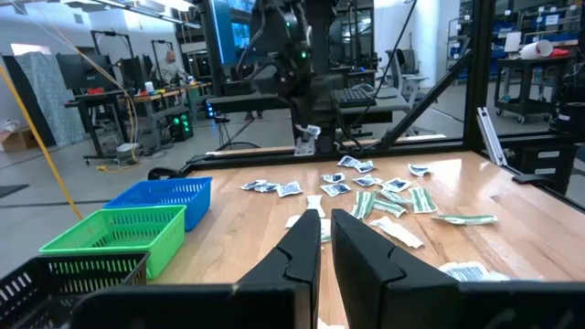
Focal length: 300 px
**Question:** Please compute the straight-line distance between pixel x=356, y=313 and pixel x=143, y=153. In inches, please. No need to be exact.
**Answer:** 158in.

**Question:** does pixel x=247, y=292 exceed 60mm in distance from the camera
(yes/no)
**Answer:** No.

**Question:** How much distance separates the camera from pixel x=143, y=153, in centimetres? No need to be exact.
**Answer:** 361cm.

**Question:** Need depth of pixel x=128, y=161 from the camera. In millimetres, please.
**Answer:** 3414mm.

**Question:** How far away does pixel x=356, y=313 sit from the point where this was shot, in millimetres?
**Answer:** 76mm.

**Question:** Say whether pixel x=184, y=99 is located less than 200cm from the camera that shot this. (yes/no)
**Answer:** No.

